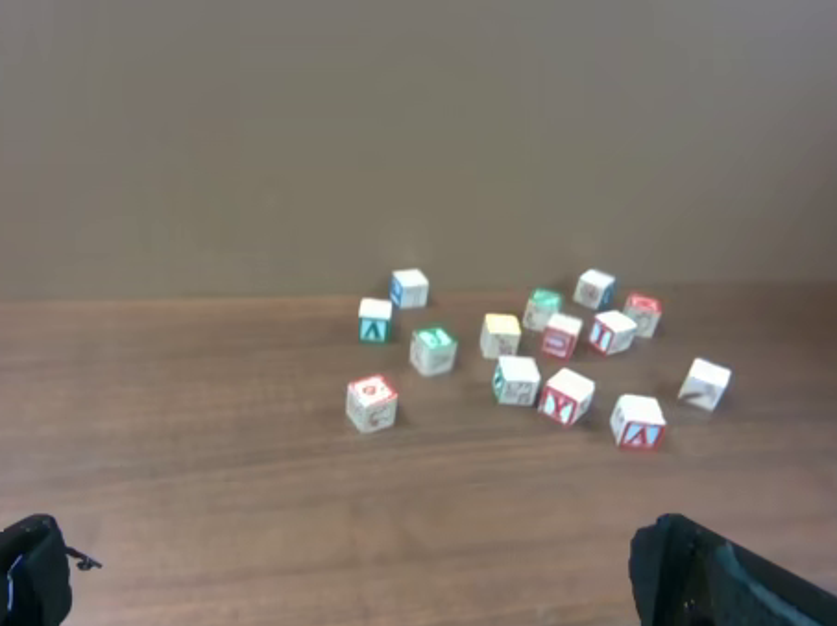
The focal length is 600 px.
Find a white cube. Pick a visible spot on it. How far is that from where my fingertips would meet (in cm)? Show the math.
Where the fingertips would meet: at (353, 546), depth ≈ 9.5 cm
White cube: at (516, 375), depth ≈ 50.7 cm
Ahead = object depth − fingertip depth = 50.7 − 9.5 = 41.2 cm
Right of the fingertips ≈ 13.3 cm
Down from the fingertips ≈ 0.1 cm
Total distance = √(ahead² + right² + down²) = √(41.2² + 13.3² + 0.1²) = 43.3 cm
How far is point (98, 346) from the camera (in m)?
0.548
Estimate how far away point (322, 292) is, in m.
0.654
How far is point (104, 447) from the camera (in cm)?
44.6
